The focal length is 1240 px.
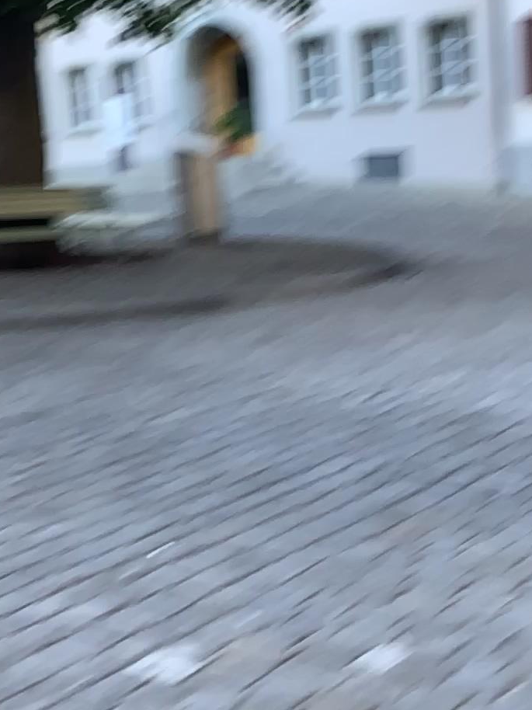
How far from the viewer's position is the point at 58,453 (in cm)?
502

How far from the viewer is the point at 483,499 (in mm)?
4279

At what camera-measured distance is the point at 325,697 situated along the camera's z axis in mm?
2841

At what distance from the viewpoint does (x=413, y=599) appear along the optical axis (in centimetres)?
341

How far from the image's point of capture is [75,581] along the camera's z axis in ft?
12.0

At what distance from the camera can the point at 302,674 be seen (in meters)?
2.97

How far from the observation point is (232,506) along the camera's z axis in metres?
4.34
